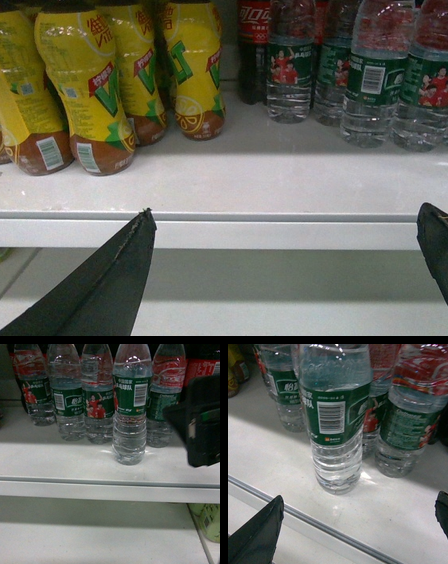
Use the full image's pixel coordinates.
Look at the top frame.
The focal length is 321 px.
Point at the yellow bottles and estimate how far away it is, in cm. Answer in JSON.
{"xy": [89, 72], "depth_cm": 29.7}
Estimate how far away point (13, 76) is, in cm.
30.0
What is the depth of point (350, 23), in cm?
39.1
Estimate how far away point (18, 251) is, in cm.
55.6
